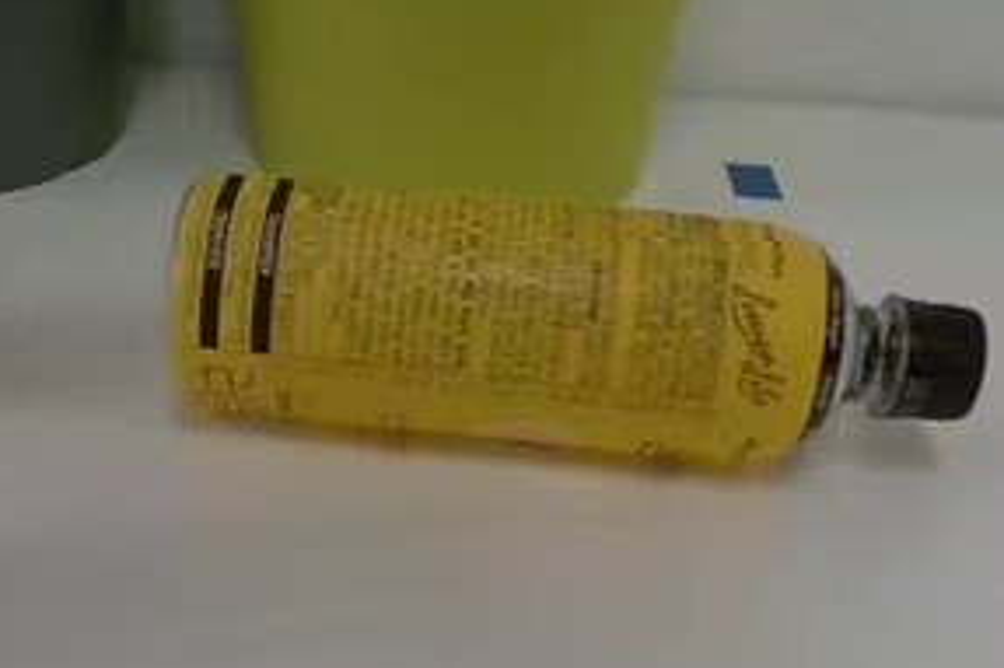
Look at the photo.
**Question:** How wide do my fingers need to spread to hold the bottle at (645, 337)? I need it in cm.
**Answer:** About 6.1 cm.

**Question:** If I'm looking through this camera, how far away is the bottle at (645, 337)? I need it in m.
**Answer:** About 0.332 m.

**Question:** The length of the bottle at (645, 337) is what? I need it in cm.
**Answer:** About 20.4 cm.

